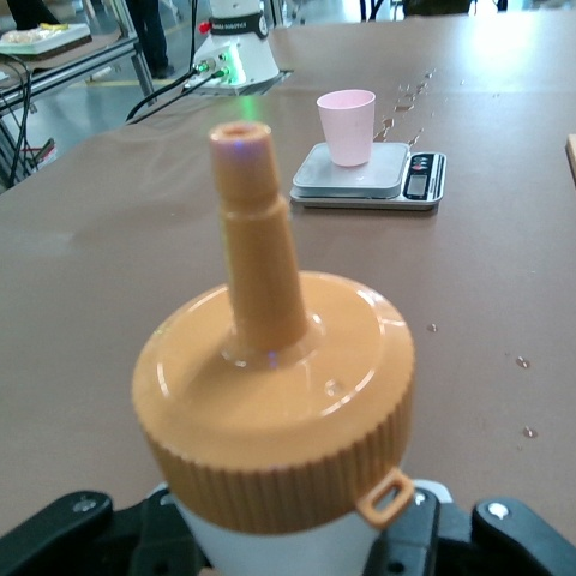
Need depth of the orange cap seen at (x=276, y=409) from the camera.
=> 7.6 cm
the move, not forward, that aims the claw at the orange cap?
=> left 0.2 cm, then up 5.0 cm
